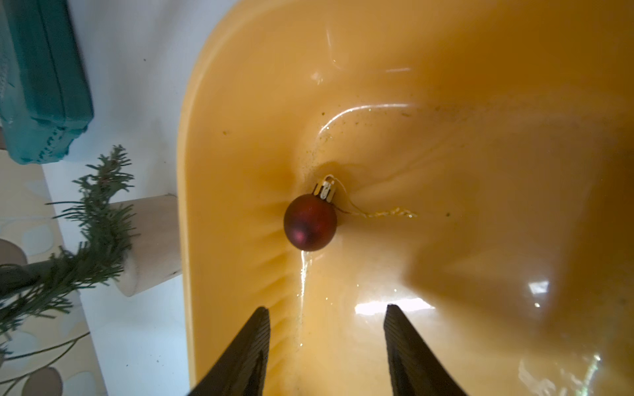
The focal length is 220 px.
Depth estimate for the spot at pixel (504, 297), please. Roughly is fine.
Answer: Roughly 4 in.
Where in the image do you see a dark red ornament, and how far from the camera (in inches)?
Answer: (310, 222), 4 in
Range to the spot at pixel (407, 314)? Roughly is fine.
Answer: Roughly 4 in.
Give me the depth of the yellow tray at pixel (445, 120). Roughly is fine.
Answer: Roughly 4 in.
